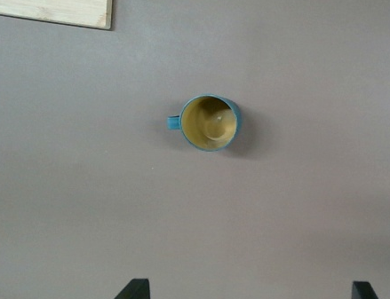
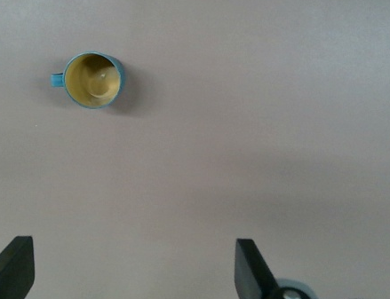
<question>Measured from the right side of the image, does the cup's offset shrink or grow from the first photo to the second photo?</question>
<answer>grow</answer>
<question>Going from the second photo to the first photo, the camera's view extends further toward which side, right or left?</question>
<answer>left</answer>
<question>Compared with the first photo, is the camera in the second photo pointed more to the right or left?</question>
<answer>right</answer>
